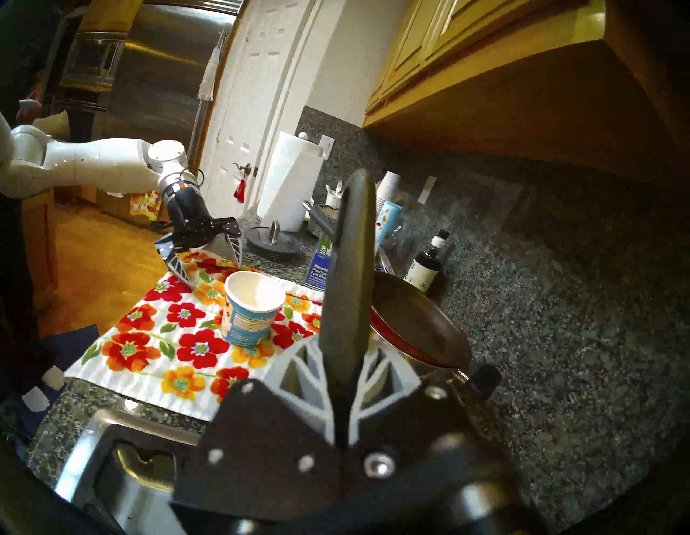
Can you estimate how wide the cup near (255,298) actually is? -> About 7cm.
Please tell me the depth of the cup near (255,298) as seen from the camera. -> 39cm or so.
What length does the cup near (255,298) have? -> close to 11cm
